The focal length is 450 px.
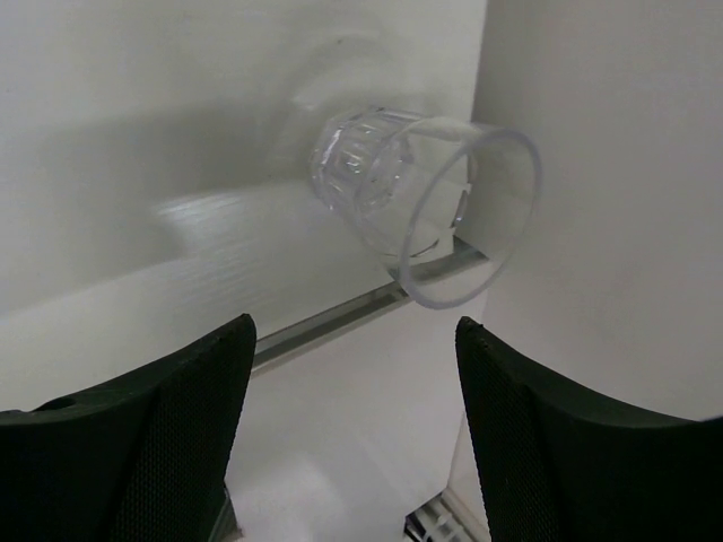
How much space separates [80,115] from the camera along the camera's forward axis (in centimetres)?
12.3

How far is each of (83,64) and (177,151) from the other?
0.111ft

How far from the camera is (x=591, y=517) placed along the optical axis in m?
0.06

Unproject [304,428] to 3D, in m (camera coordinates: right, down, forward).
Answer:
(-0.038, 0.091, 0.251)

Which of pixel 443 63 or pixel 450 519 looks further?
pixel 450 519

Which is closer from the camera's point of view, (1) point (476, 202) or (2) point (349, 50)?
(2) point (349, 50)

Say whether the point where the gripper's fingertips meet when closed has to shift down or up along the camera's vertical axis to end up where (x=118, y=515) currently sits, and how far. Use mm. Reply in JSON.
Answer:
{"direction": "down", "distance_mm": 21}

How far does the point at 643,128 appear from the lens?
0.19 meters

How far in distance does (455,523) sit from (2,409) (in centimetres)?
39.7

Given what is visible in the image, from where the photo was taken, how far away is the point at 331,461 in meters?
0.29

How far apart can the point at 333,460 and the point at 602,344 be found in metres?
0.18

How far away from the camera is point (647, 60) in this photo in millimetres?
176

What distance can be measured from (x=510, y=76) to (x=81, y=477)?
0.733 feet

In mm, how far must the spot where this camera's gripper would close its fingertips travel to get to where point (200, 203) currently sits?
69

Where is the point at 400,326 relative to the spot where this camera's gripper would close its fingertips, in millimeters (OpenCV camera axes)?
(22, 15, 107)

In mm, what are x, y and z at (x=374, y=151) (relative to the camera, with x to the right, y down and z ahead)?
(1, -45, 173)

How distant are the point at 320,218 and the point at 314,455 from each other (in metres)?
0.16

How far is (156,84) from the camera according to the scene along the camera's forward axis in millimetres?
130

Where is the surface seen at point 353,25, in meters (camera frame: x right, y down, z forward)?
(-0.007, -0.086, 0.157)

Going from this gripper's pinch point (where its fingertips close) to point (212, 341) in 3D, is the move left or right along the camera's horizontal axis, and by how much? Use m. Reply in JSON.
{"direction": "left", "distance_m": 0.035}

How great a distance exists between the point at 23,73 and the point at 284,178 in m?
0.08

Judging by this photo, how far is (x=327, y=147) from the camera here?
6.88 inches

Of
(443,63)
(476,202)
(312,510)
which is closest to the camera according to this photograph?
(443,63)

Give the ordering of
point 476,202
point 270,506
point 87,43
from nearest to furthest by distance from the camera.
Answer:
1. point 87,43
2. point 476,202
3. point 270,506

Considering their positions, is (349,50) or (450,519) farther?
(450,519)

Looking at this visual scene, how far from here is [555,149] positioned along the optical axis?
8.76 inches

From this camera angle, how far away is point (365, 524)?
372 millimetres
